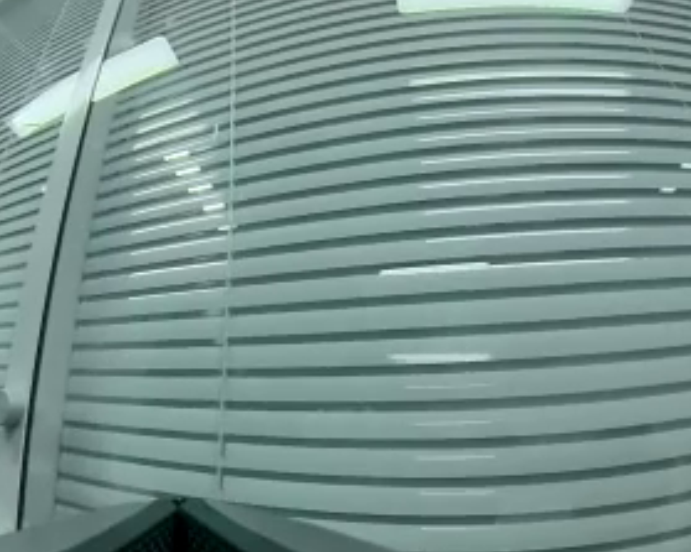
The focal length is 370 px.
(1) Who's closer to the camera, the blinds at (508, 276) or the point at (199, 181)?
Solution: the blinds at (508, 276)
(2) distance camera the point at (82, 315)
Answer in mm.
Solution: 263 millimeters
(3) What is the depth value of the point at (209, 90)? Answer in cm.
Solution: 34.8 centimeters
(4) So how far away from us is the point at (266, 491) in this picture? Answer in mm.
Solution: 209 millimeters
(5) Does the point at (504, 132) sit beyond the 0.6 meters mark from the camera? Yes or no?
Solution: no
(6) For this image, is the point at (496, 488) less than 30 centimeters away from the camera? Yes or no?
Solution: yes
